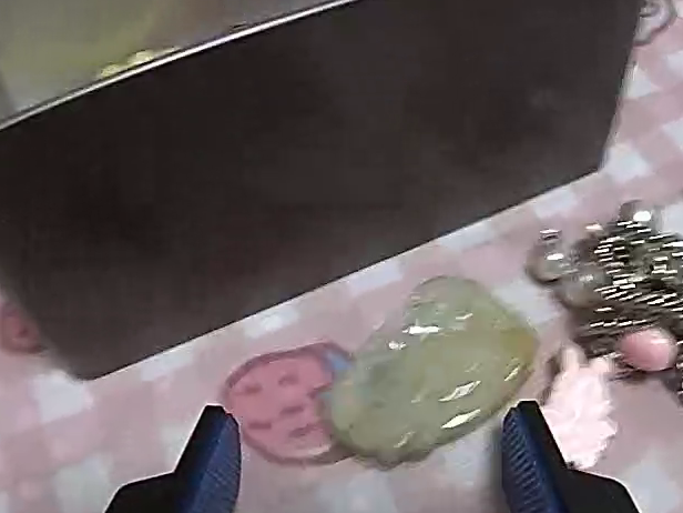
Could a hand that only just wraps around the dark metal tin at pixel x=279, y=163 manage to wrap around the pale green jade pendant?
Yes

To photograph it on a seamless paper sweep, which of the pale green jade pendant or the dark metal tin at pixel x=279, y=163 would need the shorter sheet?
The pale green jade pendant

